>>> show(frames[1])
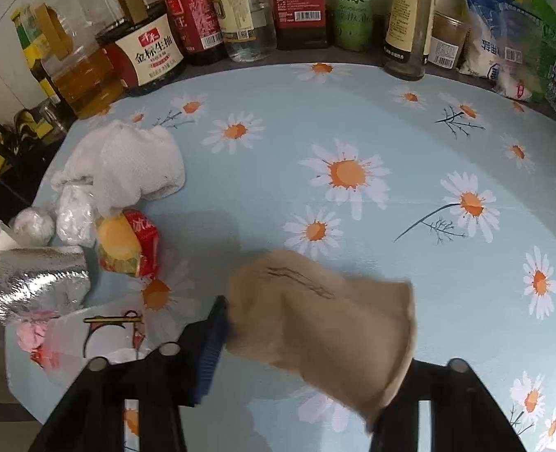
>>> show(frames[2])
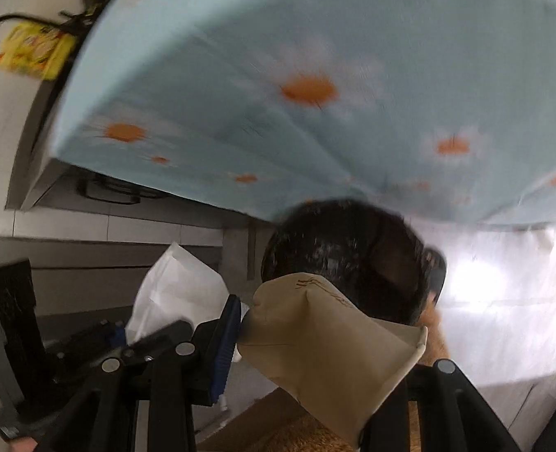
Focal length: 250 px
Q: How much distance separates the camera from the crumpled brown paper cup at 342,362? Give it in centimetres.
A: From where the picture was taken, the crumpled brown paper cup at 342,362 is about 8cm away.
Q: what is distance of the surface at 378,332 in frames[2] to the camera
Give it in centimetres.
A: The depth of the surface at 378,332 in frames[2] is 8cm.
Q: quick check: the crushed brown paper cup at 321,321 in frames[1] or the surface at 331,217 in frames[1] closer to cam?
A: Depth-wise, of the crushed brown paper cup at 321,321 in frames[1] and the surface at 331,217 in frames[1], the nearer is the crushed brown paper cup at 321,321 in frames[1].
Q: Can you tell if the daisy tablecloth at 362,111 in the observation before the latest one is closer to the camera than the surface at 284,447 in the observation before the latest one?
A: no
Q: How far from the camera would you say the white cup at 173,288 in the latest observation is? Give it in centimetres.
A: From the lens, the white cup at 173,288 in the latest observation is about 17cm away.
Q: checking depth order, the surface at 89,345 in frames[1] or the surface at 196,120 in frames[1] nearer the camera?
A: Between the surface at 89,345 in frames[1] and the surface at 196,120 in frames[1], the one that comes first in depth is the surface at 89,345 in frames[1].
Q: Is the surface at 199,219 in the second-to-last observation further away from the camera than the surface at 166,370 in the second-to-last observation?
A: yes
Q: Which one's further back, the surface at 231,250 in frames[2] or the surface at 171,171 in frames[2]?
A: Of the surface at 231,250 in frames[2] and the surface at 171,171 in frames[2], the one farther from the camera is the surface at 231,250 in frames[2].
